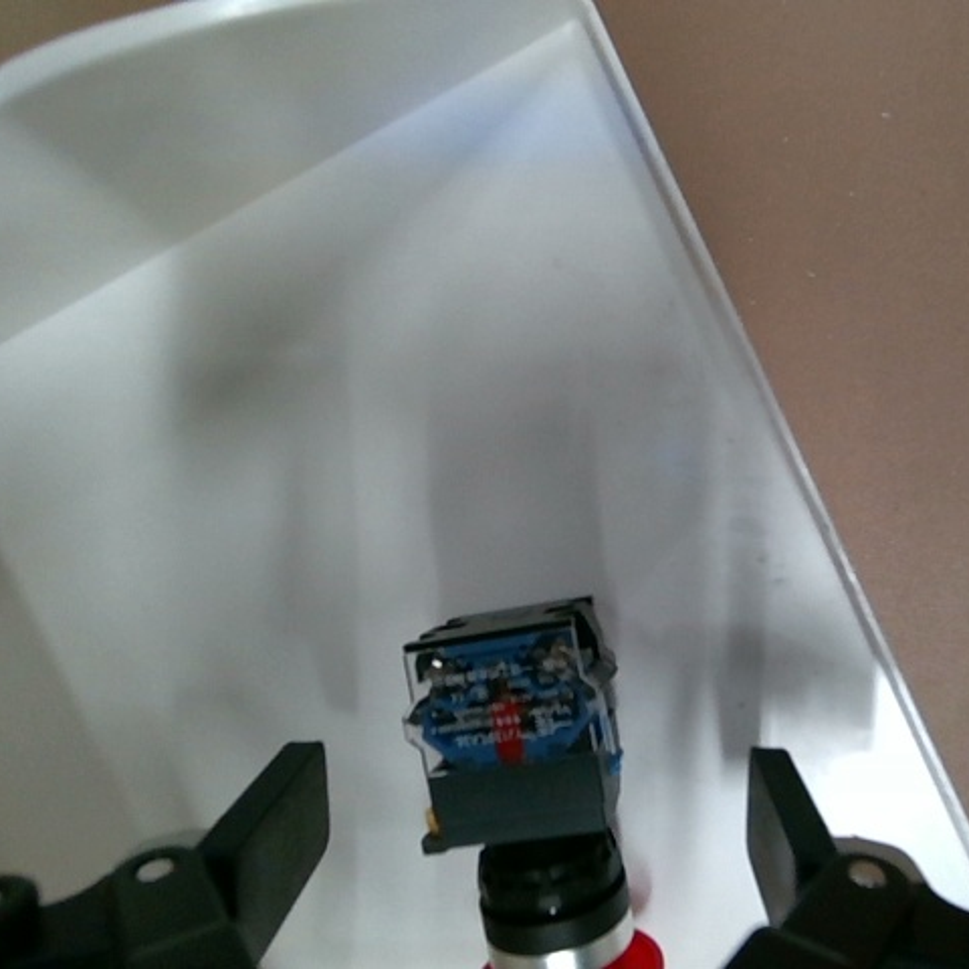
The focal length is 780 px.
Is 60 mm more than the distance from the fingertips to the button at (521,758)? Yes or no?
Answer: yes
